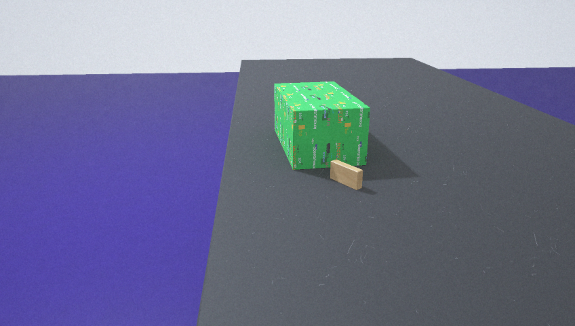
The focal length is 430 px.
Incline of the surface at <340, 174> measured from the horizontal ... 90 deg
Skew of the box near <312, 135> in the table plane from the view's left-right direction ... 81 deg
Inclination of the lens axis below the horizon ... 22 deg
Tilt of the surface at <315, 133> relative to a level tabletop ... 90 deg
